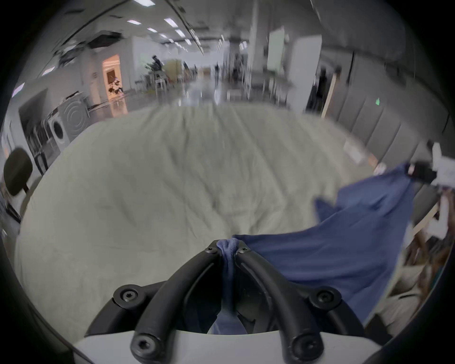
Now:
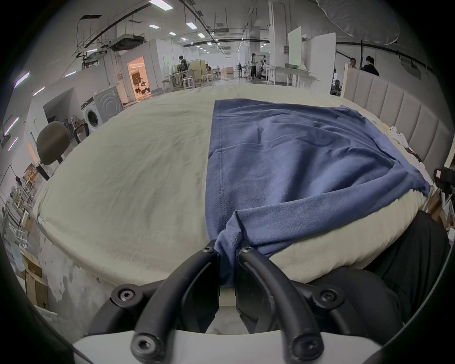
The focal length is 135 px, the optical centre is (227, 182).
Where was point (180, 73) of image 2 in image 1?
[154, 73]
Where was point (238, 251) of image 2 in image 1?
on the gripper
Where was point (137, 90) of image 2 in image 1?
[111, 90]
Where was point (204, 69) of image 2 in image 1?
[180, 68]
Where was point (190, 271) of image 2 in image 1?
on the gripper
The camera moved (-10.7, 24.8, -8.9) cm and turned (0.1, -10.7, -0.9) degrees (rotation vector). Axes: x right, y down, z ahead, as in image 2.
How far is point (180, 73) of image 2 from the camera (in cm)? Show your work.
Same point in image 1: (154, 73)
Lens distortion: too large to triangulate
Depth by eye ≈ 414.8 cm
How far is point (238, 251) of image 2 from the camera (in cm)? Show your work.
Same point in image 1: it moves with the camera, so can't triangulate
Depth by eye ≈ 8.4 cm
